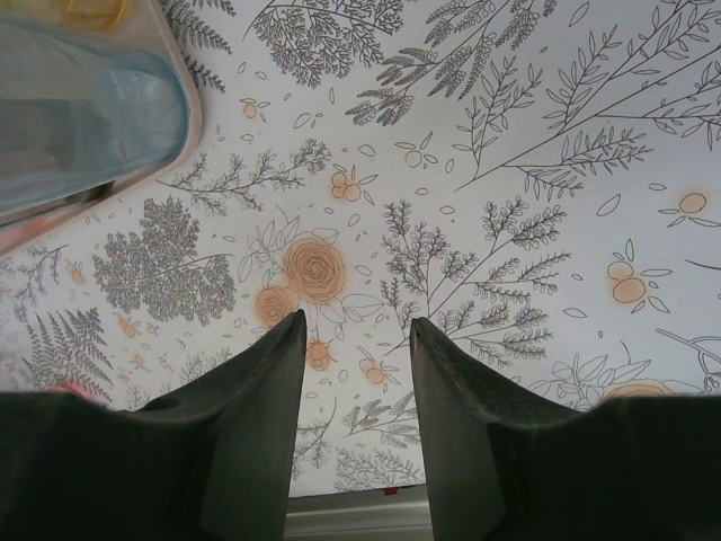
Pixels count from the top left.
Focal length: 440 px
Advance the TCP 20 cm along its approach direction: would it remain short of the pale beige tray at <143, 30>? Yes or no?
No.
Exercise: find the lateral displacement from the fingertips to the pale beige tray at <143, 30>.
Roughly 0.118 m to the left.
